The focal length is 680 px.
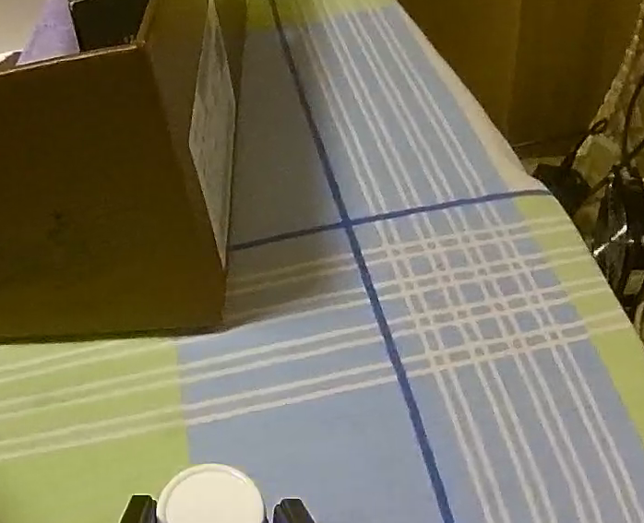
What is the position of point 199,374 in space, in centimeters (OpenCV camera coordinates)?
(-4.3, 3.9, 23.7)

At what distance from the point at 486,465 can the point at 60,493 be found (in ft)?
0.458

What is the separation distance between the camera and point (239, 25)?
35.9 centimetres

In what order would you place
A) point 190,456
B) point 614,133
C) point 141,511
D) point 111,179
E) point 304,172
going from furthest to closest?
point 614,133, point 304,172, point 190,456, point 111,179, point 141,511

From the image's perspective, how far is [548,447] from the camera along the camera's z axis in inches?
8.25

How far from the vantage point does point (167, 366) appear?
0.241m

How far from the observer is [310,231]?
0.919 feet

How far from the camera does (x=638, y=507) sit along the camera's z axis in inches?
7.55

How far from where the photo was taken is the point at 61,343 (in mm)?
251

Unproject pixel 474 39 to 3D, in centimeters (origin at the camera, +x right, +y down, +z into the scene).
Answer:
(18.4, -26.3, 77.5)

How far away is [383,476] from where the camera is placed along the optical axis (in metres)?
0.207

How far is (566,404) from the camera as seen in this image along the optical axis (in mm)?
220

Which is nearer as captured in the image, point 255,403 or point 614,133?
point 255,403

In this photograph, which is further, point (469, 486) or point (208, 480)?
point (469, 486)

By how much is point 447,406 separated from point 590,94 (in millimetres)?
789

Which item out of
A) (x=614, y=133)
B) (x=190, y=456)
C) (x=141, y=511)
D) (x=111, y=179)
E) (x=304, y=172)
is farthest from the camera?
(x=614, y=133)

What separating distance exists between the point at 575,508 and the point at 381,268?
11.6cm

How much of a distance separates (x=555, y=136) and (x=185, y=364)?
80.5 centimetres

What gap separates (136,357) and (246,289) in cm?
4.9

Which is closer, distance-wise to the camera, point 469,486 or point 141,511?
point 141,511

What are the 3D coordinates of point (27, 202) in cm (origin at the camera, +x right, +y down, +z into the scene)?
(-8.8, -2.0, 19.5)

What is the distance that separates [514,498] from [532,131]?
781 mm

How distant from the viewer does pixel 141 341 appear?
0.249 m
